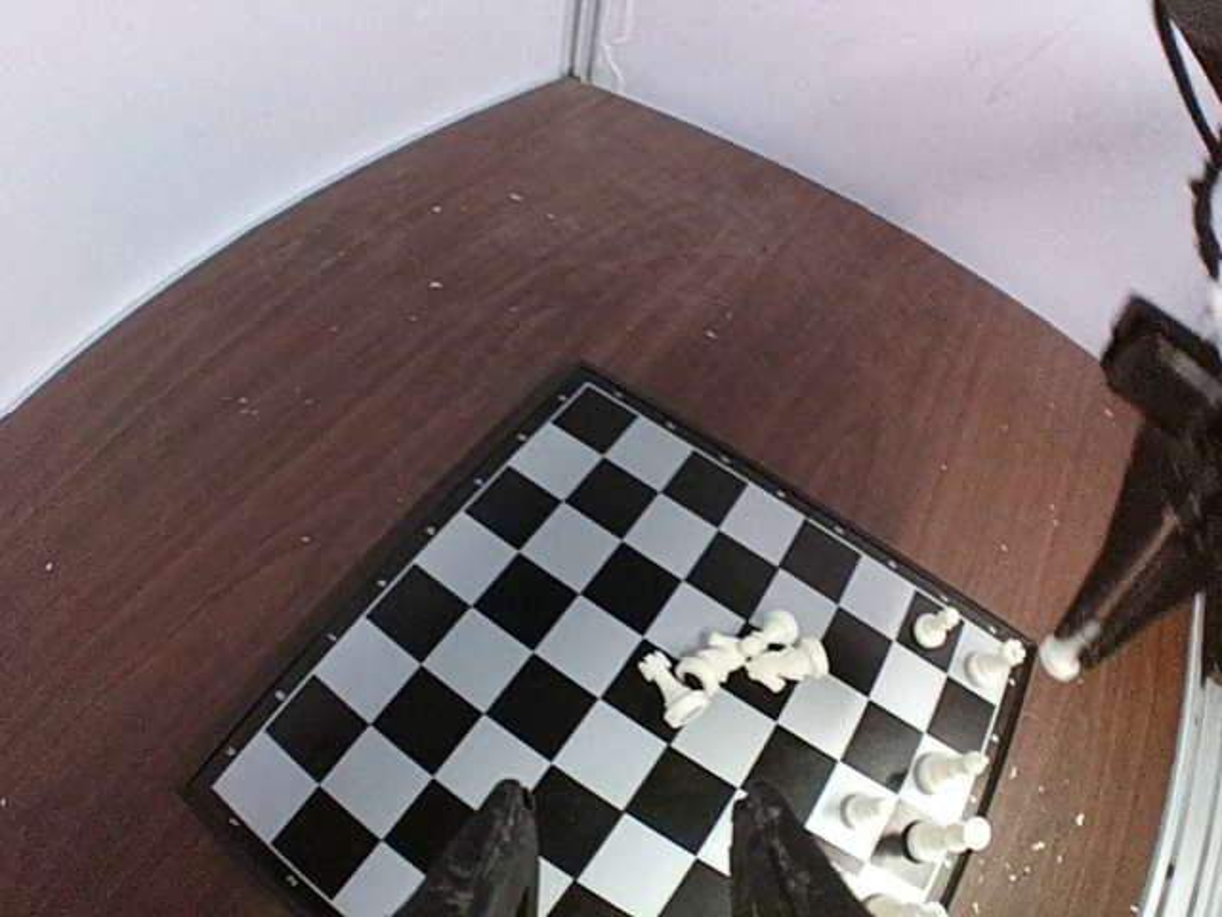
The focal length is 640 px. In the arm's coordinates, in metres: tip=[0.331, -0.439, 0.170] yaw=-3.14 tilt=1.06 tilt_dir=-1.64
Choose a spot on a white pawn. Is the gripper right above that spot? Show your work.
White pawn: pixel (930, 629)
Spot straight below the gripper: (584, 849)
Gap right in the picture: about 0.152 m
Gap up in the picture: about 0.089 m
Picture right, in the arm's axes = (cos(yaw), sin(yaw)) = (cos(-3.14), sin(-3.14)) = (-1.000, -0.002)
Picture up, in the arm's axes = (-sin(yaw), cos(yaw)) = (0.002, -1.000)
Move = gap right * picture right + gap up * picture up = 0.152 * (-1.000, -0.002) + 0.089 * (0.002, -1.000) = (-0.152, -0.089) m
New position = tip + move = (0.331, -0.439) + (-0.152, -0.089) = (0.179, -0.528) m
Length of the move = sqrt((-0.152)^2 + (-0.089)^2) = 0.176 m
Lined up (within 0.02 m)? 0.176 >= 0.02, so no
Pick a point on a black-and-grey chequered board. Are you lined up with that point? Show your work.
Black-and-grey chequered board: pixel (608, 539)
Spot straight below the gripper: (584, 849)
Gap right in the picture: about 0.006 m
Gap up in the picture: about 0.129 m
Picture right, in the arm's axes = (cos(yaw), sin(yaw)) = (cos(-3.14), sin(-3.14)) = (-1.000, -0.002)
Picture up, in the arm's axes = (-sin(yaw), cos(yaw)) = (0.002, -1.000)
Move = gap right * picture right + gap up * picture up = 0.006 * (-1.000, -0.002) + 0.129 * (0.002, -1.000) = (-0.006, -0.129) m
New position = tip + move = (0.331, -0.439) + (-0.006, -0.129) = (0.325, -0.568) m
Length of the move = sqrt((-0.006)^2 + (-0.129)^2) = 0.129 m
Lined up (within 0.02 m)? 0.129 >= 0.02, so no
